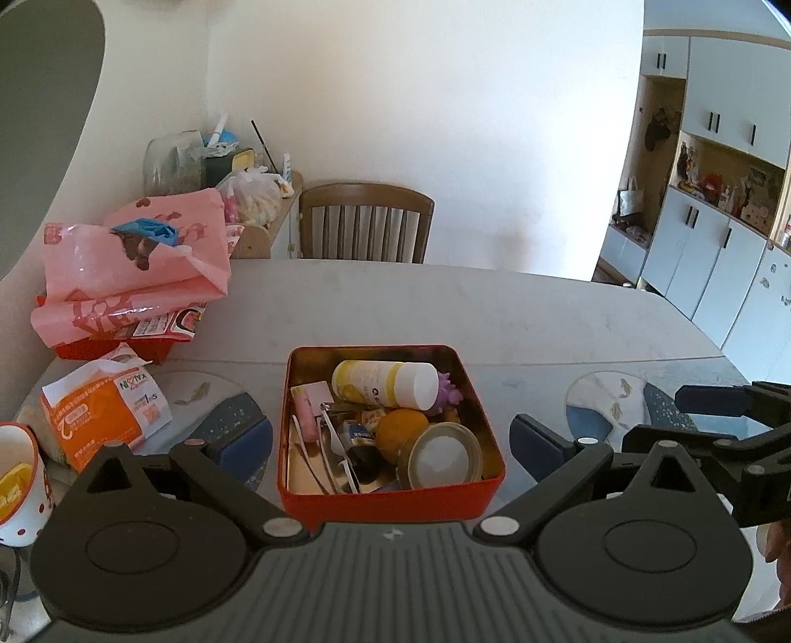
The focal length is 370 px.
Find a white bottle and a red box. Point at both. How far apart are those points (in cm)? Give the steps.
White bottle: at (410, 385), depth ~ 32.7 cm
Red box: at (465, 501), depth ~ 27.6 cm
Difference across the image ~ 10.2 cm
Depth difference = 32.7 - 27.6 = 5.1 cm
Straight-line distance = sqrt(difference across the image**2 + depth difference**2) = sqrt(10.2**2 + 5.1**2) = 11.4 cm
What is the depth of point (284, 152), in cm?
112.8
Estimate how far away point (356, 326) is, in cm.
53.8
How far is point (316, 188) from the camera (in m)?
1.13
